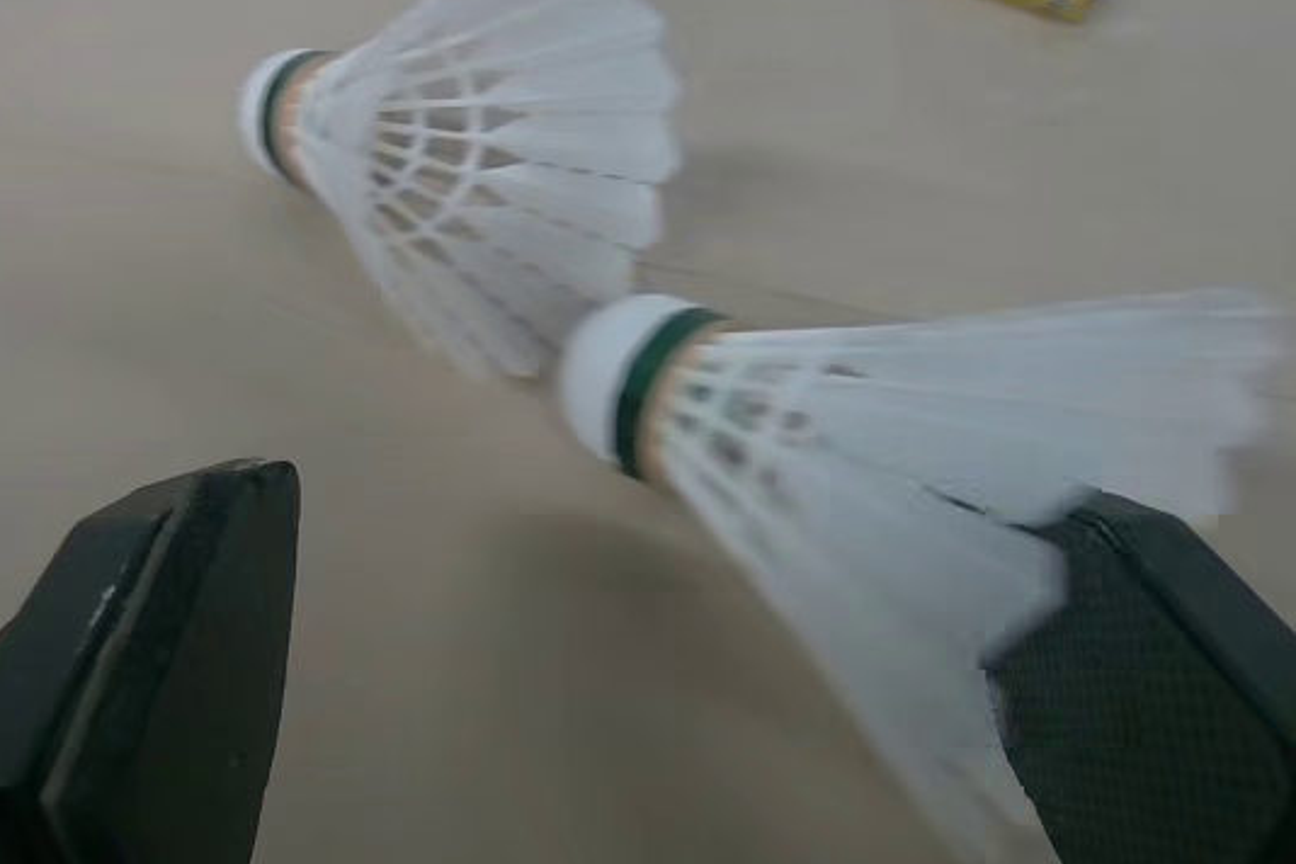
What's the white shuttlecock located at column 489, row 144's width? Edge to edge, the white shuttlecock located at column 489, row 144 spans 2.4 inches.
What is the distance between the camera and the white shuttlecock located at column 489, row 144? The depth of the white shuttlecock located at column 489, row 144 is 5.7 inches.
